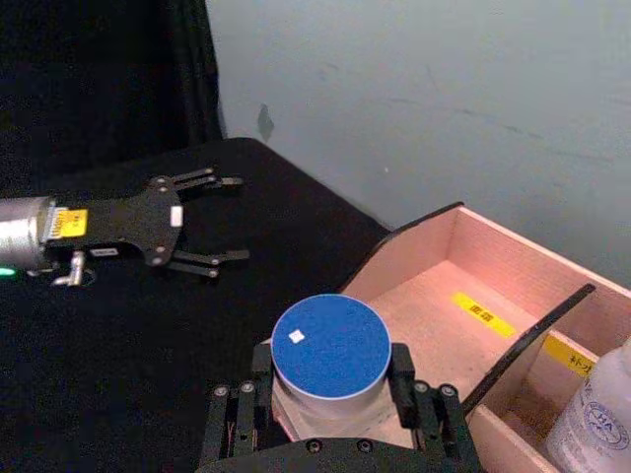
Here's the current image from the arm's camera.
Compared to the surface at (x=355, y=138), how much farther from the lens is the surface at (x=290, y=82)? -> 9.3 centimetres.
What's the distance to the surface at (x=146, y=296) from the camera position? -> 43.0 centimetres.
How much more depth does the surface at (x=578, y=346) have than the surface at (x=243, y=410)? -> 8.5 centimetres.
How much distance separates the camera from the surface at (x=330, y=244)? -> 50.4 centimetres.
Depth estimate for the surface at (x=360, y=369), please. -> 14.3 centimetres.
